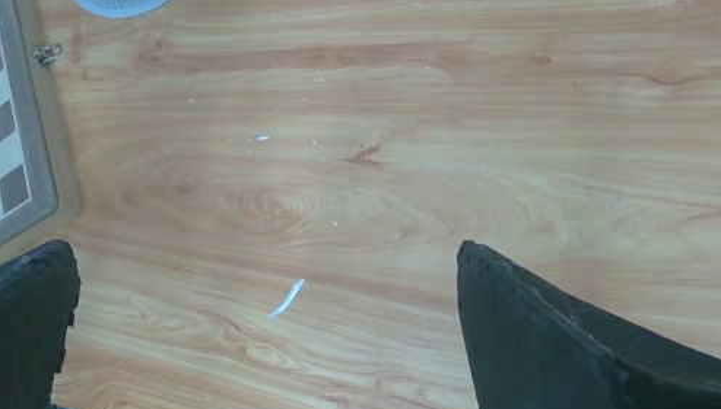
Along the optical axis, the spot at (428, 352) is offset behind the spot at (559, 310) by 249 millimeters.
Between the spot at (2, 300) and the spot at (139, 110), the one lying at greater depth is the spot at (139, 110).
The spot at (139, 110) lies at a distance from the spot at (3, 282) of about 372 millimeters.
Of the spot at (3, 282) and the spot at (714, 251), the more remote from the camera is the spot at (714, 251).
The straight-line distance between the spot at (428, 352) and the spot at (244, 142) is 179 millimeters.
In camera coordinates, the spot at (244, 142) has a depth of 415 millimeters.
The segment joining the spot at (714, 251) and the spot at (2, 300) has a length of 302 millimeters.
